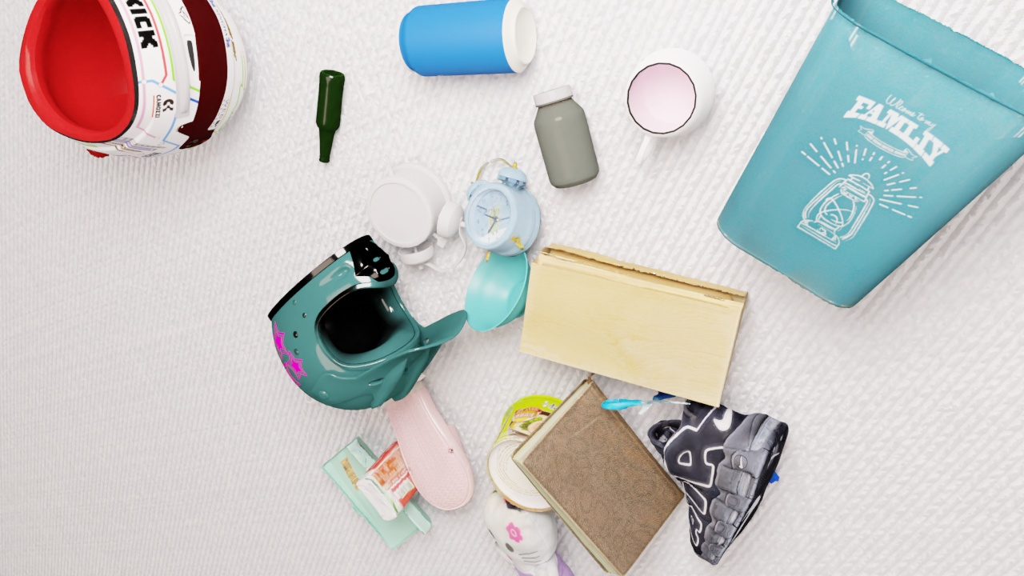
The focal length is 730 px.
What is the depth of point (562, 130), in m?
0.807
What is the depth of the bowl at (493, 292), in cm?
94.0
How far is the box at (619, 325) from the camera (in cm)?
87.7
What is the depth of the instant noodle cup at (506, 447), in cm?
100.0
